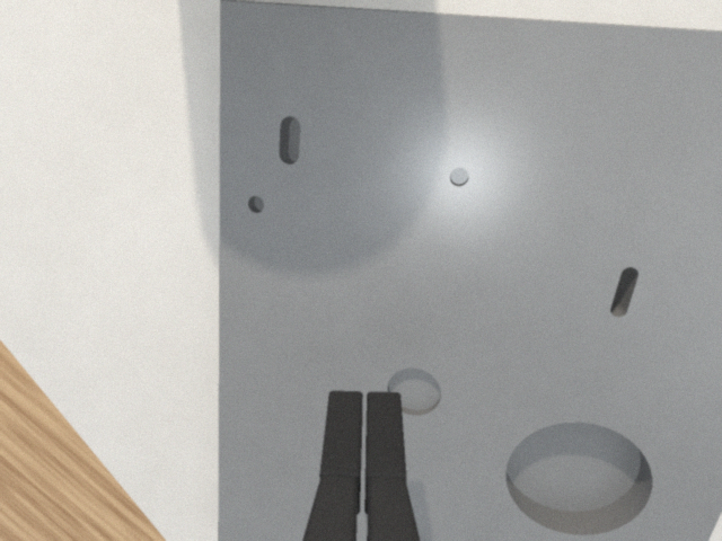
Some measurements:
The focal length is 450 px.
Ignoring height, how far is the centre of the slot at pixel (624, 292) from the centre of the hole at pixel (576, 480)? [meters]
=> around 0.066 m
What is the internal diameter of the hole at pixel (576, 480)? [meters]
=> around 0.044 m
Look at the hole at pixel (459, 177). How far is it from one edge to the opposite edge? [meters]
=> around 0.005 m
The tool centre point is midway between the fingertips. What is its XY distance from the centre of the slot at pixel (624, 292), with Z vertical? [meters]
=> around 0.077 m
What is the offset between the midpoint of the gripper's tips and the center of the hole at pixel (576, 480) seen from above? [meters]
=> around 0.074 m
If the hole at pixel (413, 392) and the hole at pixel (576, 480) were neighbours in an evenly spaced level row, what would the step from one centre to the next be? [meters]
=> around 0.060 m
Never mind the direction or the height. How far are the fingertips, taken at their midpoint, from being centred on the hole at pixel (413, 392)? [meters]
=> around 0.014 m
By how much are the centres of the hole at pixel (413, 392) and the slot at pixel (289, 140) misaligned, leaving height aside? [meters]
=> around 0.090 m
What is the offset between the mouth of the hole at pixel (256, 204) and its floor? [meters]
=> around 0.005 m
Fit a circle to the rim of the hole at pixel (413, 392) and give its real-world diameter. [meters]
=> around 0.018 m
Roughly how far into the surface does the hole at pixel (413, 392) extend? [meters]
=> around 0.003 m
